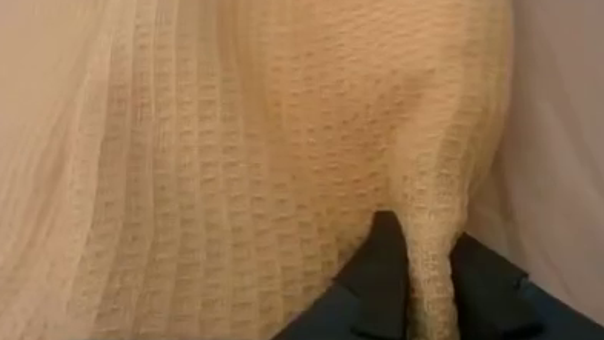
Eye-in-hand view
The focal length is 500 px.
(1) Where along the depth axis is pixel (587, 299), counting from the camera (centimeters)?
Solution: About 10.4 cm.
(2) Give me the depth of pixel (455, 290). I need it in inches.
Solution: 3.0 in or so.
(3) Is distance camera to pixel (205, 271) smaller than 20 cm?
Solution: Yes.
